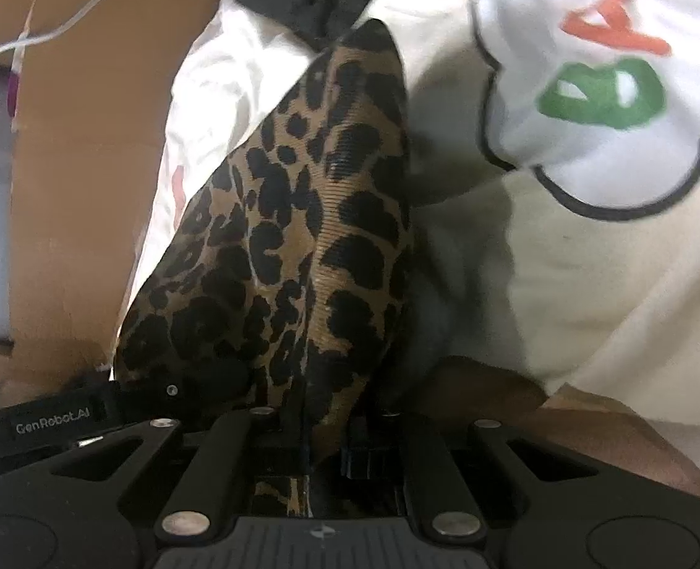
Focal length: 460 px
If I drew a straight line from the spot at pixel (272, 18) to the spot at pixel (432, 401), how long would it be? Answer in cm. Round it. Spell it out.
Answer:
twenty-seven centimetres
Find the distance between the spot at pixel (432, 401) and the camera. Answer in cm. Round it. Spell it out.
Answer:
sixteen centimetres
Estimate the camera's range to the spot at pixel (48, 487). Answer in cm. Round it. Spell it out.
Answer:
six centimetres
distance from camera to the spot at pixel (119, 239)? Answer in cm. Round it. Spell it out.
Answer:
sixty-six centimetres
